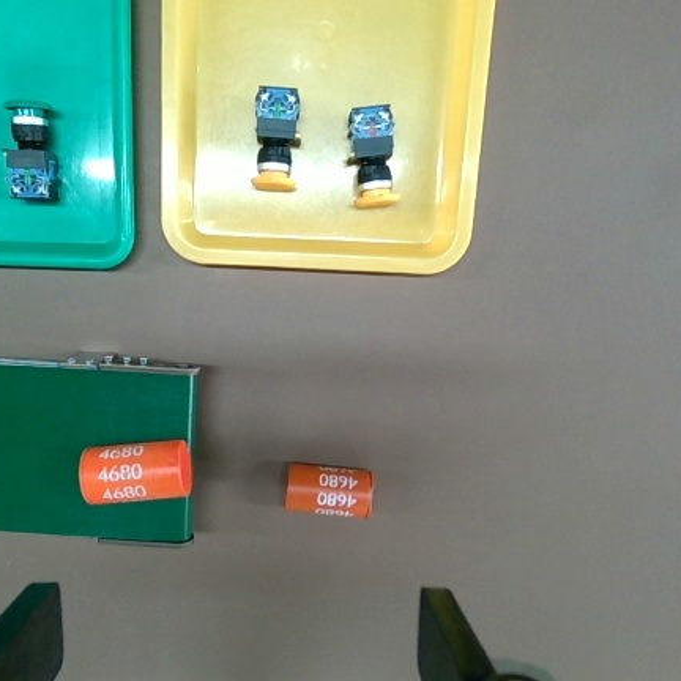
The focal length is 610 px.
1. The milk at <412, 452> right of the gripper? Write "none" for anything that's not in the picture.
none
